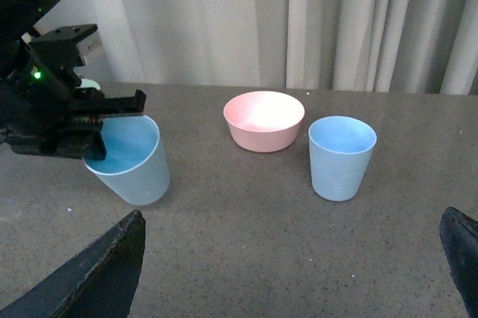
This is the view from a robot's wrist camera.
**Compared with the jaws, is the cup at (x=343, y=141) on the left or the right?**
right

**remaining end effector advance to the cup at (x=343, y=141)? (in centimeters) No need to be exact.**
~32 cm

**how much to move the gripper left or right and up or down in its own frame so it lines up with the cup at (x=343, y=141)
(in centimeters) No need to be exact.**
9 cm right / 16 cm down

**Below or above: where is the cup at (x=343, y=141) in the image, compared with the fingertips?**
above

